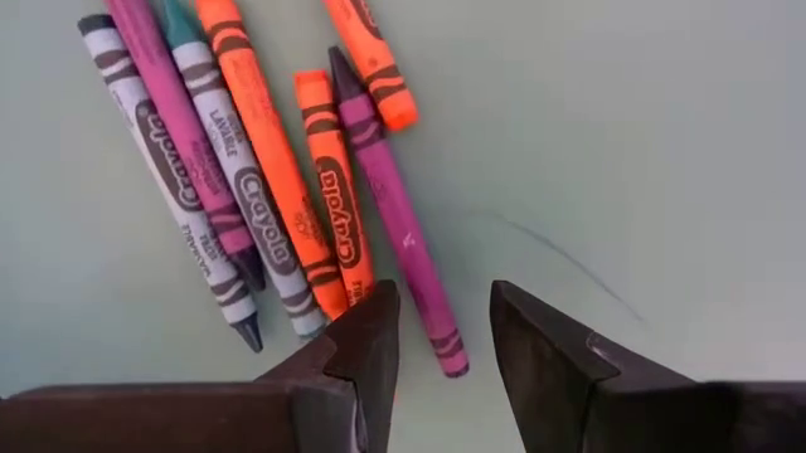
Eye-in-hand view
From the camera, how far is the orange paper-wrapped crayon near x=311, y=82? Report lengths in cm.
Answer:
8.9
Range to the purple crayon near x=362, y=121? Report lengths in cm.
Answer:
9.1
Work out how far the purple crayon near x=362, y=121 is from the orange paper-wrapped crayon near x=311, y=82. Report lengths in cm.
Answer:
1.4
